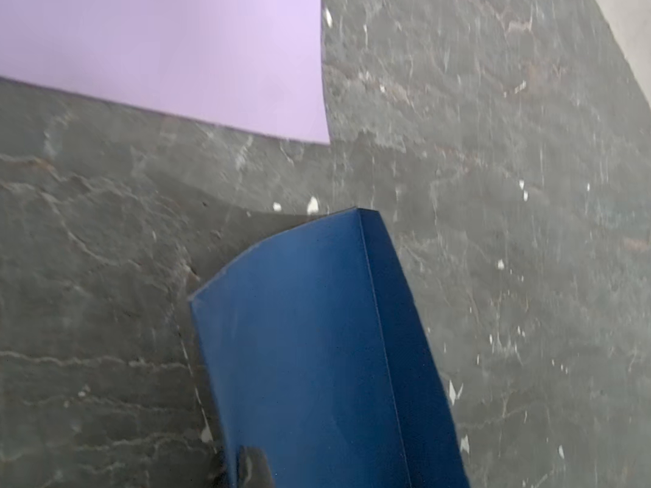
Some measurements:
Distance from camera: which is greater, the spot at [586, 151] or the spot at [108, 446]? The spot at [586, 151].
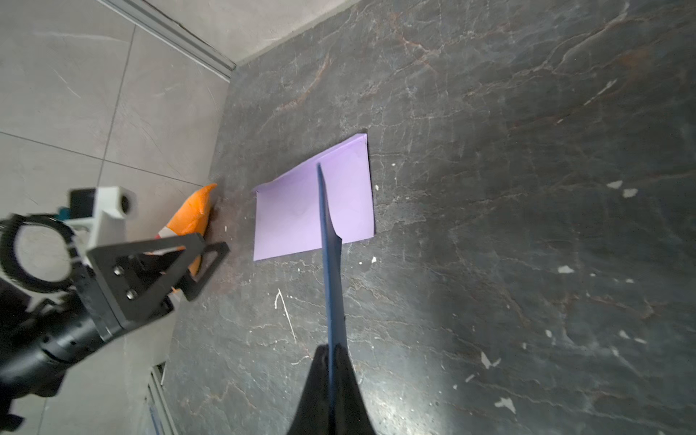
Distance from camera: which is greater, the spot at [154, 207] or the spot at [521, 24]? The spot at [154, 207].
